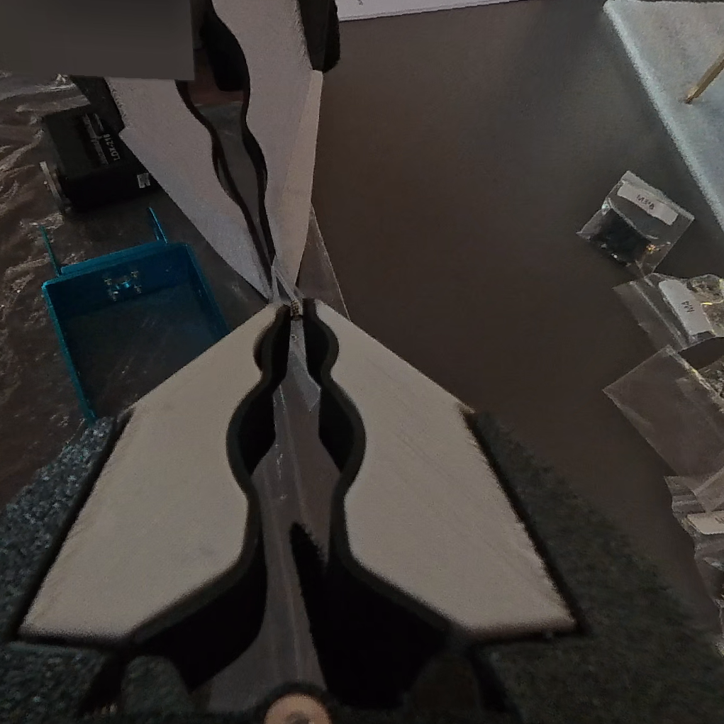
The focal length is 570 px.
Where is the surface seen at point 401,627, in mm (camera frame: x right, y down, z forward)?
(4, 32, 68)

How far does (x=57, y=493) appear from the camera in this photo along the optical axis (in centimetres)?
7.6

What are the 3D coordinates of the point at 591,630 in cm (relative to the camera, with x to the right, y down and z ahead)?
(2.5, 3.0, 6.7)

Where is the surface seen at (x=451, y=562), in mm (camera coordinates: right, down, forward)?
(10, 25, 72)

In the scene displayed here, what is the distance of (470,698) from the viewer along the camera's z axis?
0.058 m

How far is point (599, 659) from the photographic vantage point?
6.4 cm

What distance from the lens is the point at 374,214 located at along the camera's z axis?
27.1 centimetres

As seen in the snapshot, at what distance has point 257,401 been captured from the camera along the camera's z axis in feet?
0.325

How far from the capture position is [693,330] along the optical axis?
26.5cm

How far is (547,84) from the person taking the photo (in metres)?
0.337

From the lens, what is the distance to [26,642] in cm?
5.9

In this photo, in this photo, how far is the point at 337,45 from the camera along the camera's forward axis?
19.0 centimetres
